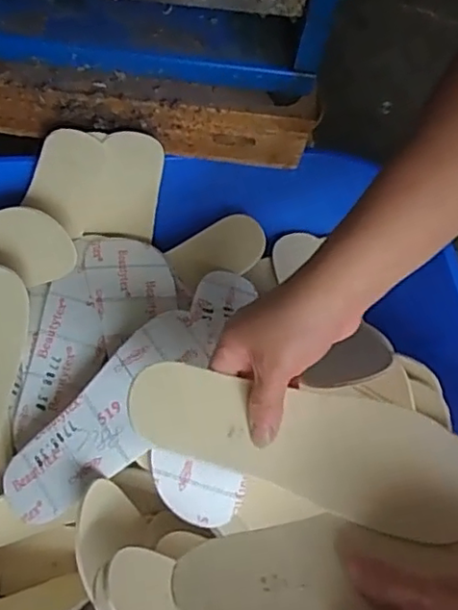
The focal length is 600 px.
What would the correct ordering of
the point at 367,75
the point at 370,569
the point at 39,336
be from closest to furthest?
the point at 370,569
the point at 39,336
the point at 367,75

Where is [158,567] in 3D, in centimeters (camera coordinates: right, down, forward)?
(-5.4, 18.7, 46.5)

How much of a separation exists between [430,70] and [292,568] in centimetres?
143.8

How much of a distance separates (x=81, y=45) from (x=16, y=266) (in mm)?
226

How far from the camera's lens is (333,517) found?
16.78 inches

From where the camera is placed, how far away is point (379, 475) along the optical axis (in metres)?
0.430

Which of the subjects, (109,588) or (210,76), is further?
(210,76)

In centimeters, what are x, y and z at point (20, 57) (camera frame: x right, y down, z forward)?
(-18.5, -22.0, 49.1)

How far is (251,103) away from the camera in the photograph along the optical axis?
20.55 inches

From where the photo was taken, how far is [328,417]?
44.4cm

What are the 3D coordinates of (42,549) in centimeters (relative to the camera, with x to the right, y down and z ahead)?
(-17.7, 22.7, 58.6)

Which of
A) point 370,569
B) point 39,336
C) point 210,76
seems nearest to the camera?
point 370,569

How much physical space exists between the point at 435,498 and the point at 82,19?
0.455 m

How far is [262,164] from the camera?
0.585m

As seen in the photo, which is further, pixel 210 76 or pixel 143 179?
pixel 143 179

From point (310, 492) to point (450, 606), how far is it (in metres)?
0.104

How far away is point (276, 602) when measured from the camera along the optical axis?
14.88 inches

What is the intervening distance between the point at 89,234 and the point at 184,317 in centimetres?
15.5

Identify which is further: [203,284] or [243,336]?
[203,284]

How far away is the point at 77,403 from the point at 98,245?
6.63 inches

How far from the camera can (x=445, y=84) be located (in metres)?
0.367

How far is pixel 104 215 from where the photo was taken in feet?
1.975

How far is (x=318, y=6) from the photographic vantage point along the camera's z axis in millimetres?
428
